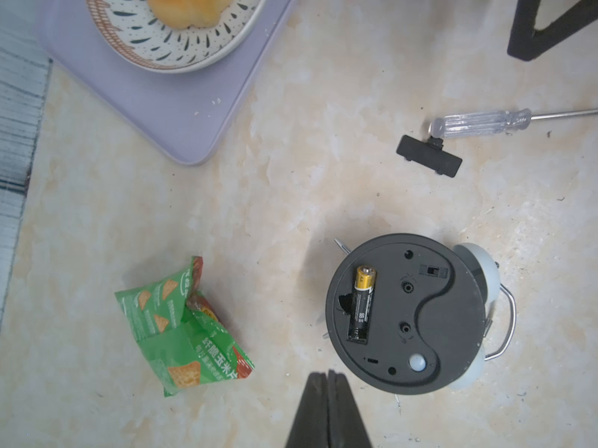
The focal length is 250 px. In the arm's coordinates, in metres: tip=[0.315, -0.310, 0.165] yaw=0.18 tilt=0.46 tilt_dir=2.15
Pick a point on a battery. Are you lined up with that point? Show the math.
Battery: at (366, 274)
Where the gripper would land: (343, 300)
Error right in the image: about 0.018 m
Error up in the image: about 0.020 m
Image right, in the arm's axes = (cos(yaw), sin(yaw)) = (cos(0.18), sin(0.18)) = (0.984, 0.179)
Image up, in the arm's axes = (-sin(yaw), cos(yaw)) = (-0.179, 0.984)
Move = error right * image right + error up * image up = 0.018 * (0.984, 0.179) + 0.020 * (-0.179, 0.984) = (0.014, 0.023) m
Goal = tip + move = (0.315, -0.310) + (0.014, 0.023) = (0.329, -0.287) m
Distance to move = sqrt(0.014^2 + 0.023^2) = 0.027 m
Lined up (within 0.02 m)? 0.027 >= 0.02, so no
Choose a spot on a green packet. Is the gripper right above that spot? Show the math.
Green packet: at (192, 352)
Where the gripper would land: (343, 300)
Error right in the image: about -0.129 m
Error up in the image: about -0.047 m
Image right, in the arm's axes = (cos(yaw), sin(yaw)) = (cos(0.18), sin(0.18)) = (0.984, 0.179)
Image up, in the arm's axes = (-sin(yaw), cos(yaw)) = (-0.179, 0.984)
Move = error right * image right + error up * image up = -0.129 * (0.984, 0.179) + (-0.047) * (-0.179, 0.984) = (-0.119, -0.069) m
Goal = tip + move = (0.315, -0.310) + (-0.119, -0.069) = (0.196, -0.379) m
Distance to move = sqrt((-0.119)^2 + (-0.069)^2) = 0.138 m
Lined up (within 0.02 m)? 0.138 >= 0.02, so no
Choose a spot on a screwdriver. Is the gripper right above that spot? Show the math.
Screwdriver: at (481, 123)
Where the gripper would land: (343, 300)
Error right in the image: about 0.110 m
Error up in the image: about 0.132 m
Image right, in the arm's axes = (cos(yaw), sin(yaw)) = (cos(0.18), sin(0.18)) = (0.984, 0.179)
Image up, in the arm's axes = (-sin(yaw), cos(yaw)) = (-0.179, 0.984)
Move = error right * image right + error up * image up = 0.110 * (0.984, 0.179) + 0.132 * (-0.179, 0.984) = (0.085, 0.150) m
Goal = tip + move = (0.315, -0.310) + (0.085, 0.150) = (0.400, -0.160) m
Distance to move = sqrt(0.085^2 + 0.150^2) = 0.172 m
Lined up (within 0.02 m)? 0.172 >= 0.02, so no
